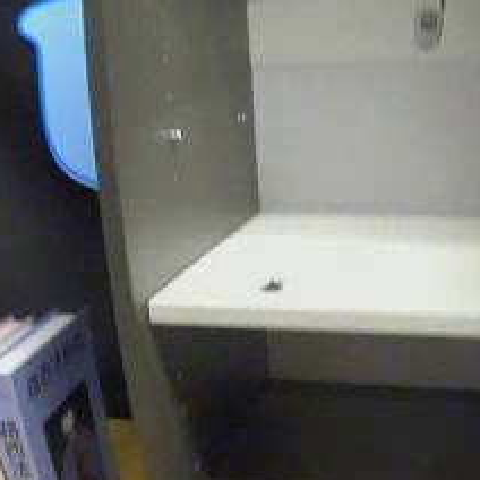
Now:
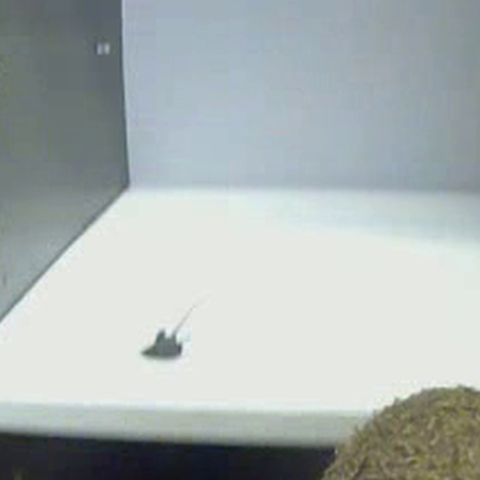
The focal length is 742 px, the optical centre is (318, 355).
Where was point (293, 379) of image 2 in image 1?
[336, 303]
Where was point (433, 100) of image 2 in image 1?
[467, 149]
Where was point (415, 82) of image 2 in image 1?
[454, 137]
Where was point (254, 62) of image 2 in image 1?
[344, 125]
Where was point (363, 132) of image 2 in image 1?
[420, 173]
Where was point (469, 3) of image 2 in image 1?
out of view
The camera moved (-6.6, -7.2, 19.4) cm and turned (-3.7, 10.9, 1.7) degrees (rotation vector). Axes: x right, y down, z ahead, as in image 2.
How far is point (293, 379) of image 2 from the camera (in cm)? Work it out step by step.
Match in image 1: (336, 303)
Lens distortion: too large to triangulate
Depth ≈ 23.7 cm
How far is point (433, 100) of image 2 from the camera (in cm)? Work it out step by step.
Match in image 1: (467, 149)
Lens distortion: too large to triangulate
Depth ≈ 43.4 cm
